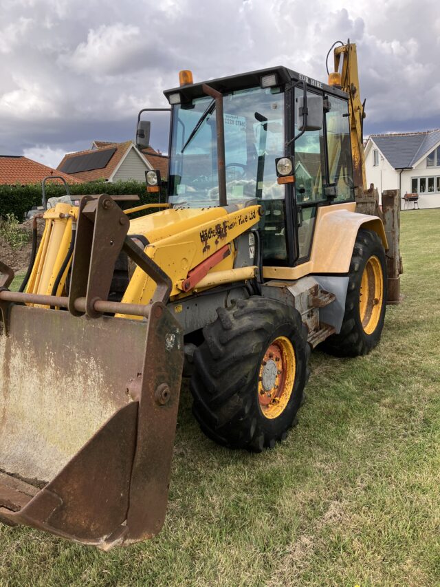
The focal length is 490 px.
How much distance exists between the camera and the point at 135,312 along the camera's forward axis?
217 cm

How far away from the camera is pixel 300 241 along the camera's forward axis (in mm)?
4207

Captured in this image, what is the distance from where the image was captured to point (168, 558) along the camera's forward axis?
242 centimetres

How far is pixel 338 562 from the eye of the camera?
235 cm

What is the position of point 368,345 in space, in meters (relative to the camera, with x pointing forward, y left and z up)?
(4.98, -1.50, -0.53)

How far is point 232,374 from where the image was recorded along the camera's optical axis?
293 cm

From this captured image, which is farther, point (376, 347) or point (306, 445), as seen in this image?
point (376, 347)

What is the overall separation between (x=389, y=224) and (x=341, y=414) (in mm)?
3079

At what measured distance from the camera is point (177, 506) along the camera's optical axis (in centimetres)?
281

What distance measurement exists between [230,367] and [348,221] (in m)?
2.31

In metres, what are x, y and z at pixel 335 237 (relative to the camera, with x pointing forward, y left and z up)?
(4.48, -1.05, 0.51)

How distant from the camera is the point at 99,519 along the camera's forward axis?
6.56ft

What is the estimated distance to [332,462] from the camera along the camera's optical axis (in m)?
3.14

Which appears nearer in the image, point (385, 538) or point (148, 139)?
point (385, 538)

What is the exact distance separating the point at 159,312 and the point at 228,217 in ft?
4.85

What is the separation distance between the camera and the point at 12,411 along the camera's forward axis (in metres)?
2.95

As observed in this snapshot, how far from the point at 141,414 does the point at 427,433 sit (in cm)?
222

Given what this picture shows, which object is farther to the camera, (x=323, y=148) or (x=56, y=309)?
(x=323, y=148)

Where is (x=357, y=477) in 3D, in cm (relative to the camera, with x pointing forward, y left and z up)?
(299, -84, -111)

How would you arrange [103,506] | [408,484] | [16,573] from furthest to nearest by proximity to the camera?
[408,484], [16,573], [103,506]

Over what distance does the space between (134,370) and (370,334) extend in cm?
332

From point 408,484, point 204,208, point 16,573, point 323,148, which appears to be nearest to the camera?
point 16,573

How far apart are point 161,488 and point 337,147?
12.5 ft
